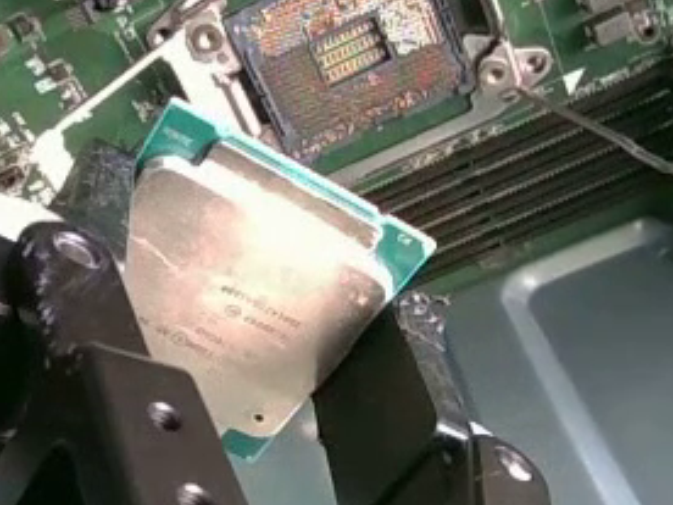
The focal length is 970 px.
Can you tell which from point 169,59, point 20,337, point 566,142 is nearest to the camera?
point 20,337

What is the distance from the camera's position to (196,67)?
0.908 ft

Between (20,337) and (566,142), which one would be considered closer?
(20,337)

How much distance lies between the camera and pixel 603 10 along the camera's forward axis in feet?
0.960

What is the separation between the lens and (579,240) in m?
0.329

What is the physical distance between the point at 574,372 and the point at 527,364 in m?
0.013

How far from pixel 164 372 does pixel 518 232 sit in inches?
9.51

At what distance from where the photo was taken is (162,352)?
14.8 cm

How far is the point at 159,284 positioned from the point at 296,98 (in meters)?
0.157

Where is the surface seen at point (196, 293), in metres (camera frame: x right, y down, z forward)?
(-0.021, 0.006, 0.144)

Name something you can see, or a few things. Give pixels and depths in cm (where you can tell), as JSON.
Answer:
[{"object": "thin wire locking lever", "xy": [620, 137]}, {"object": "cpu", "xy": [264, 298], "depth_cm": 14.5}]

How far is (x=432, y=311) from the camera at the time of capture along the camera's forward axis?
155 millimetres

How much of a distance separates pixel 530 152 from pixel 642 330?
6.3cm

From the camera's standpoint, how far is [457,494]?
0.390 ft

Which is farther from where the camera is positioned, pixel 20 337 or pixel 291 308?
pixel 291 308

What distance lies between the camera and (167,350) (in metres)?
0.147

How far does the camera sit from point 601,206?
32.4 cm

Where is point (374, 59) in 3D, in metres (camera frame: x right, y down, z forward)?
(0.010, -0.056, 0.291)
